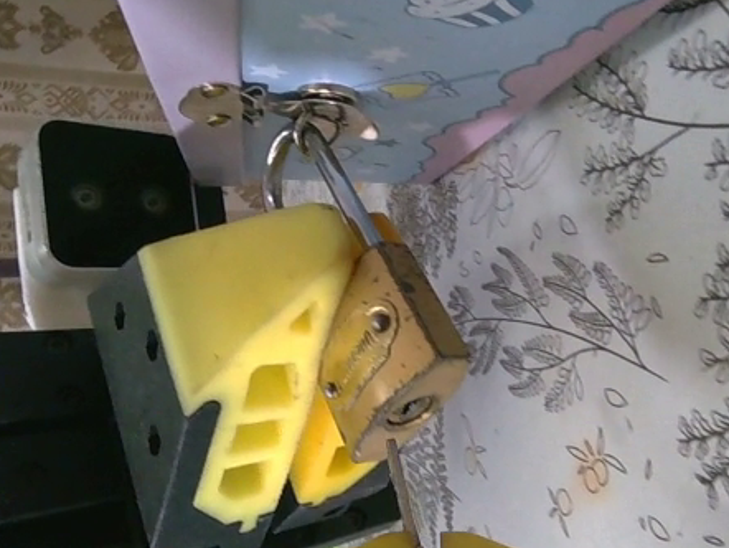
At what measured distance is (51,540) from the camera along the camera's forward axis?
0.140 m

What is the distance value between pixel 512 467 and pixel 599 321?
0.053m

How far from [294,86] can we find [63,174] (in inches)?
3.55

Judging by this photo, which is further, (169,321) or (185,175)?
(185,175)

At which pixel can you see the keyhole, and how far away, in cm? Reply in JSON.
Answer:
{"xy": [409, 410], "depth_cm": 10.7}

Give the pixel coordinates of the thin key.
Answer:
(404, 496)

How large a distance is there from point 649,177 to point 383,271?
0.047 m

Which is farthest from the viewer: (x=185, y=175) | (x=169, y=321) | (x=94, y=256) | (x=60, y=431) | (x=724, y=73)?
(x=185, y=175)

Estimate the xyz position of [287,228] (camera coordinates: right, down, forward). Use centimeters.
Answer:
(-1.3, -0.8, 11.5)

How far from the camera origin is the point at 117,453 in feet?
0.495

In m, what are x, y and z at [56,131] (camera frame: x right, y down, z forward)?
(-0.081, -0.037, 0.180)

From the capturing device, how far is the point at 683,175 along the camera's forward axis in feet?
0.319

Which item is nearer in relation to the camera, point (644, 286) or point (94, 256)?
point (644, 286)

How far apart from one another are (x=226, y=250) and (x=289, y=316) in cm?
1.7

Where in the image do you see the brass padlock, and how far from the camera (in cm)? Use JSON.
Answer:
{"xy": [378, 352], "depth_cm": 10.6}

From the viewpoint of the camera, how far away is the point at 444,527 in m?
0.201

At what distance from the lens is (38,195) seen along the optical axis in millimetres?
176

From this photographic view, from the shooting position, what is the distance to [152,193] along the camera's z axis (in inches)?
7.59

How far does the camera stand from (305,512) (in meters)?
0.144

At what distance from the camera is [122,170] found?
18.9cm
